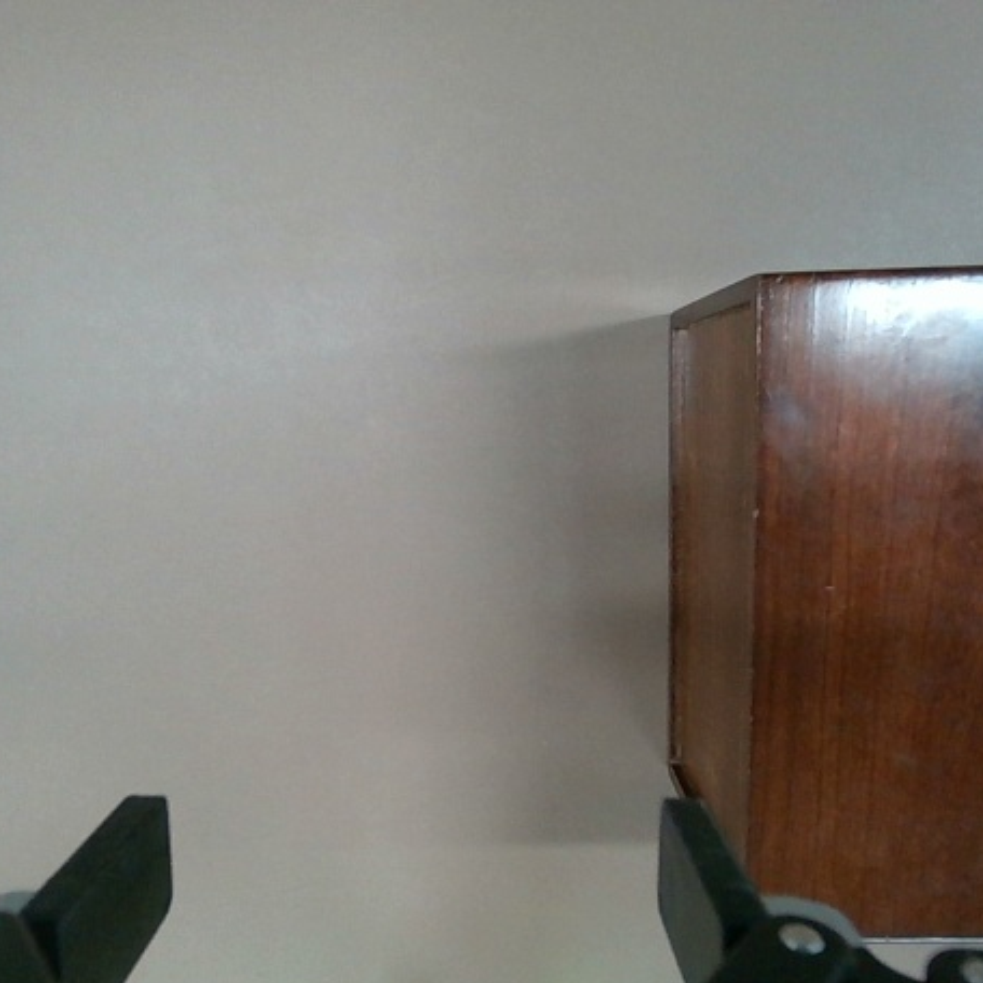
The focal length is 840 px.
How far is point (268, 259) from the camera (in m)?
0.600
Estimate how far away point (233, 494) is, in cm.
62.8
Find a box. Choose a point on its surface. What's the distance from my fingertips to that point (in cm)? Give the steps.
Where the fingertips would meet: at (413, 842), depth ~ 16.4 cm
Box: at (936, 602), depth ~ 40.5 cm
Forward = object depth - fingertip depth = 40.5 - 16.4 = 24.1 cm
Right of the fingertips ~ 24.0 cm
Down from the fingertips ~ -2.5 cm
Straight-line distance = sqrt(forward**2 + right**2 + down**2) = sqrt(24.1**2 + 24.0**2 + (-2.5)**2) = 34.1 cm
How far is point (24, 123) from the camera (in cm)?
59.2
